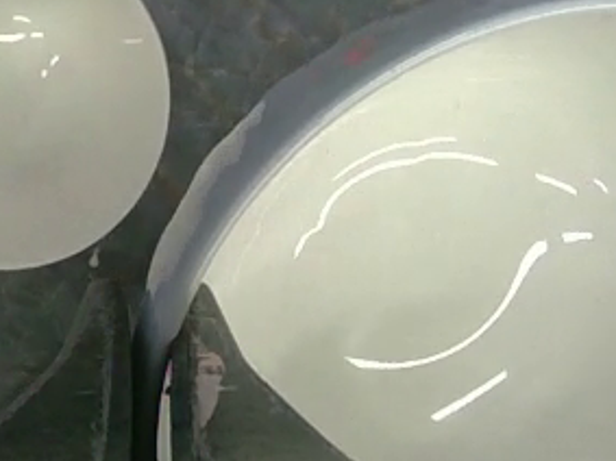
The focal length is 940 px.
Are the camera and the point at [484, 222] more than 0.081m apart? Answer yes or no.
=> Yes.
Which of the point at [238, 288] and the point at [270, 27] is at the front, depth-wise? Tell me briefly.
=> The point at [238, 288].
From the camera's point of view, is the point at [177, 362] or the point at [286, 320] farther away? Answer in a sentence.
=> It's the point at [286, 320].
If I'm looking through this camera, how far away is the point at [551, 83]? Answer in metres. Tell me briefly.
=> Approximately 0.156m.
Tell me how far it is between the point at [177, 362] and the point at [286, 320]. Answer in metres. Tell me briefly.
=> About 0.061m apart.
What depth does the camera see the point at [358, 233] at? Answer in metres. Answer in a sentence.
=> I'd estimate 0.167m.
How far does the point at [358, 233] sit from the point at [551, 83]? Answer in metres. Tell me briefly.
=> approx 0.040m
